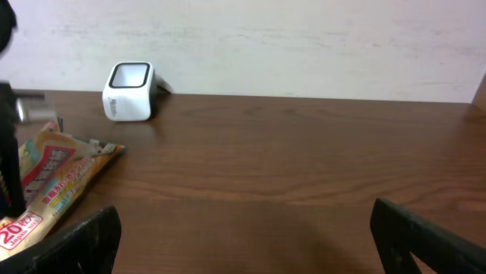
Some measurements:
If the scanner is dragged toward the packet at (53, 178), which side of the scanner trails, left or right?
right
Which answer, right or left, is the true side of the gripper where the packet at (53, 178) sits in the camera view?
left
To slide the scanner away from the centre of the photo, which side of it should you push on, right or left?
right
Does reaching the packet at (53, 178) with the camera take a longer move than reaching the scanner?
no
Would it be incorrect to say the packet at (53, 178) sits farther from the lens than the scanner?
yes
